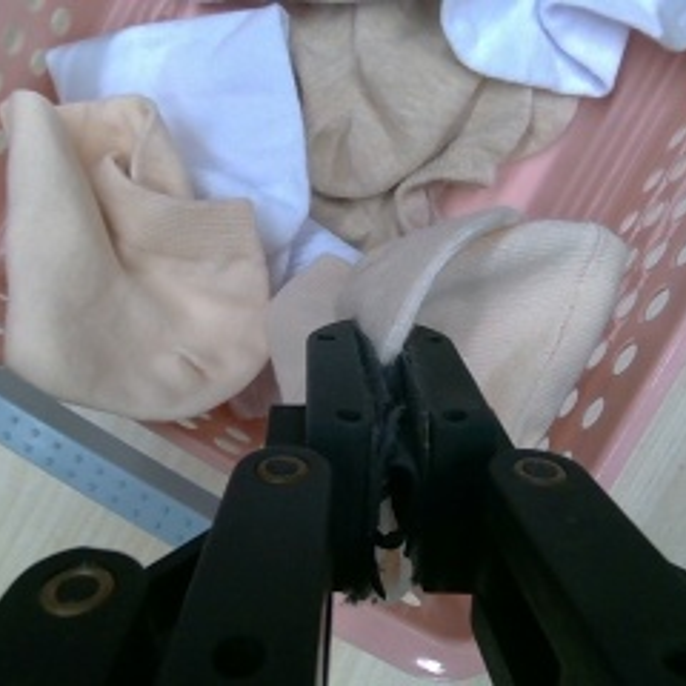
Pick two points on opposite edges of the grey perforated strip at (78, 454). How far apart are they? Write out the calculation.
Actual size ~ 1.5 cm
Opposite edges: (63, 482), (96, 426)
Size in pixels = sqrt((96 - 63)**2 + (482 - 426)**2) = 65 px
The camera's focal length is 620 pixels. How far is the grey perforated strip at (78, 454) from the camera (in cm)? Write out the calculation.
Distance = focal length * actual size / size in pixels = 620 * 1.5 / 65 = 14.3 cm
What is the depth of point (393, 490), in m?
0.09
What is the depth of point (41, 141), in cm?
17.1
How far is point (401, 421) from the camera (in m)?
0.09
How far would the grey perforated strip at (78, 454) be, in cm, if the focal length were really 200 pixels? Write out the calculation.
Distance = focal length * actual size / size in pixels = 200 * 1.5 / 65 = 4.6 cm
